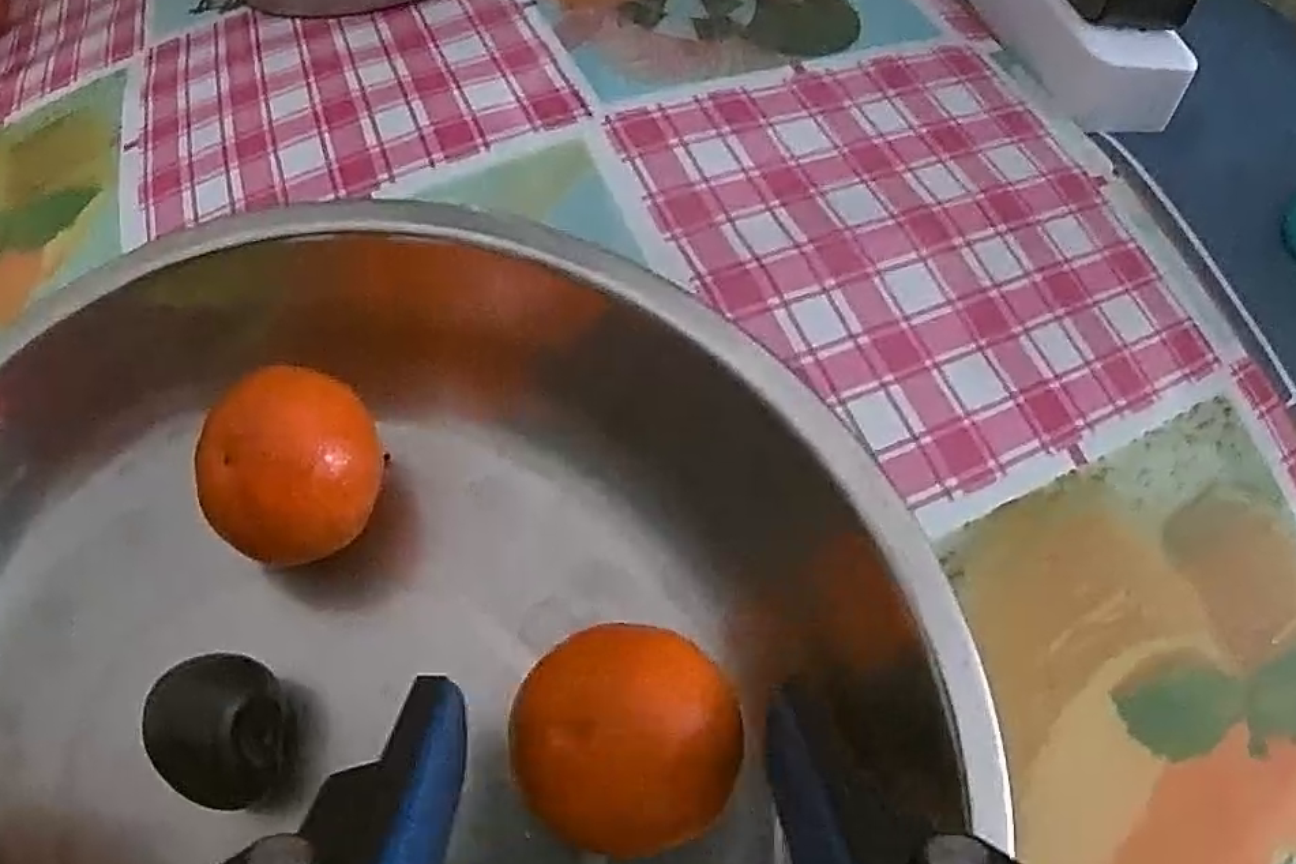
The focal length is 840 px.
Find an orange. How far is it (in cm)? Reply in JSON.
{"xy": [624, 727], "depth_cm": 11.3}
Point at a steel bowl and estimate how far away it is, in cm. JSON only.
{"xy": [594, 450], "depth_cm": 15.7}
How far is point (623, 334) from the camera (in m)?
0.145
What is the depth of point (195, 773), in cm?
12.5
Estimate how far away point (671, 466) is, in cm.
15.0
